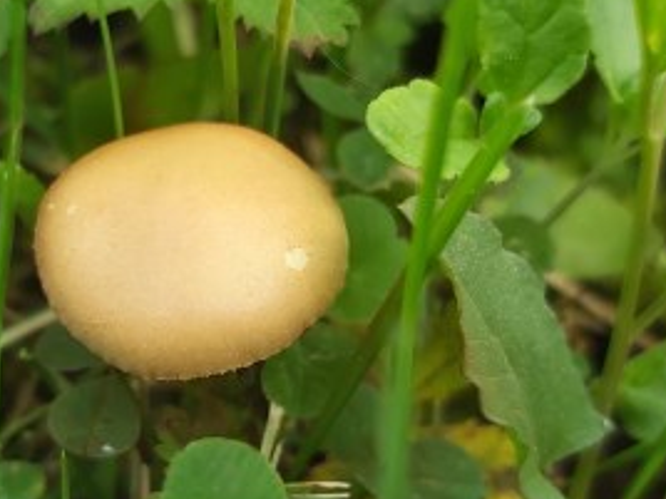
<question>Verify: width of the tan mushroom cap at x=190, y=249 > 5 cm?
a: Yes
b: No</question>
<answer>b</answer>
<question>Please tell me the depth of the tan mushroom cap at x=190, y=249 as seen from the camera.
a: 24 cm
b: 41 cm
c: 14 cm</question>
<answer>a</answer>
